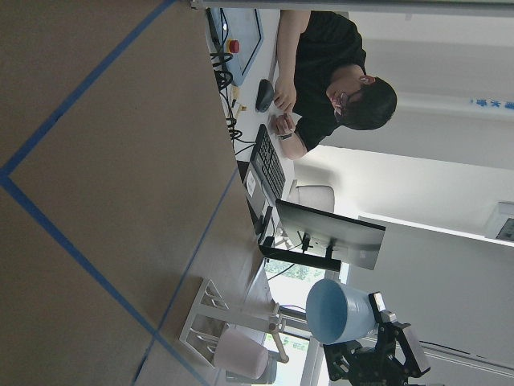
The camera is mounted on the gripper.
In a camera coordinate system whose z axis points into the scene, would the blue cup sit at a lower z than the mouse? Yes.
If a hook dragged the blue cup horizontally until it reached the nearer side edge of the picture, would it move left or right? Right.
If a portrait-mode effect kept the foreground crisp and blurred the background, which of the mouse or the blue cup would end up sharper? The blue cup.
